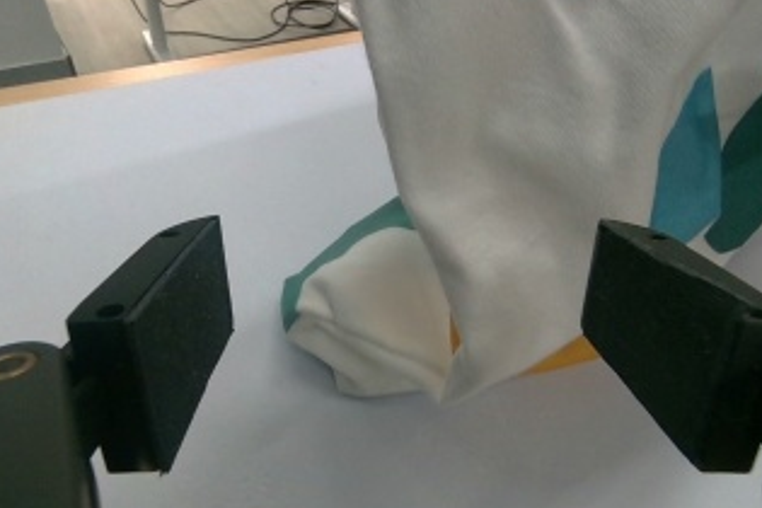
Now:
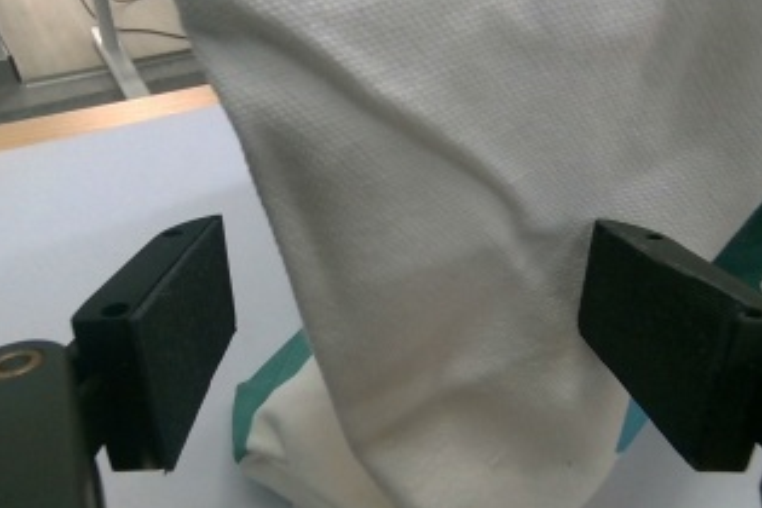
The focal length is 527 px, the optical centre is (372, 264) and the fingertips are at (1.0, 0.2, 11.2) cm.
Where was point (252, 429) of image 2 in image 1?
[301, 295]
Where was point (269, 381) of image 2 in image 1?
[317, 263]
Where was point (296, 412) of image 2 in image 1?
[345, 275]
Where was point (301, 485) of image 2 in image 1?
[348, 335]
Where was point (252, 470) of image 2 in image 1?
[300, 336]
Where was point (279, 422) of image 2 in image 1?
[328, 286]
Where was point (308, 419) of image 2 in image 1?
[357, 278]
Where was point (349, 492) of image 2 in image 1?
[400, 329]
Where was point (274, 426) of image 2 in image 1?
[323, 291]
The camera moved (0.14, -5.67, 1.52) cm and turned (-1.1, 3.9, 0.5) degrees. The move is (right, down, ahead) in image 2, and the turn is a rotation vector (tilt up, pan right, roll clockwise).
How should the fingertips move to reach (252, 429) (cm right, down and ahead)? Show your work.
In image 1: (301, 295)
Lens distortion: small
Without the rotation = (301, 295) rotated by (1.1, -3.9, -0.5) degrees = (264, 286)
Shift in y = 286 − 429 = -143 px
Pixels from centre = 286 − 264 = 22 px
Depth = (focal length × move down − pixels from centre × move ahead) / shift = (527 × (-5.67) − 22 × 1.52) / (-143) = (-2988.09 − 33.44) / (-143) = -3021.53 / (-143) = 21.1 cm
Right of the camera = (x − centre x) × depth / focal length = (252 − 372) × 21.1 / 527 = -4.8 cm
Down from the camera = (y − centre y) × depth / focal length = (429 − 264) × 21.1 / 527 = 6.6 cm
Offset = (right, down, depth) − fingertips = (-4.8, 6.6, 21.1) − (1.0, 0.2, 11.2) = (-5.8, 6.4, 9.9) cm
Between the fingers? no
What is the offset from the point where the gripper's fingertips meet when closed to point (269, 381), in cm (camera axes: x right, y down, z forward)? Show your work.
In image 1: (317, 263)
Lens distortion: small
Without the rotation = (317, 263) rotated by (1.1, -3.9, -0.5) degrees = (280, 253)
Shift in y = 253 − 381 = -128 px
Pixels from centre = 253 − 264 = -11 px
Depth = (focal length × move down − pixels from centre × move ahead) / shift = (527 × (-5.67) − (-11) × 1.52) / (-128) = (-2988.09 − (-16.72)) / (-128) = -2971.37 / (-128) = 23.2 cm
Right of the camera = (x − centre x) × depth / focal length = (269 − 372) × 23.2 / 527 = -4.5 cm
Down from the camera = (y − centre y) × depth / focal length = (381 − 264) × 23.2 / 527 = 5.2 cm
Offset = (right, down, depth) − fingertips = (-4.5, 5.2, 23.2) − (1.0, 0.2, 11.2) = (-5.5, 5.0, 12.0) cm
Between the fingers? no
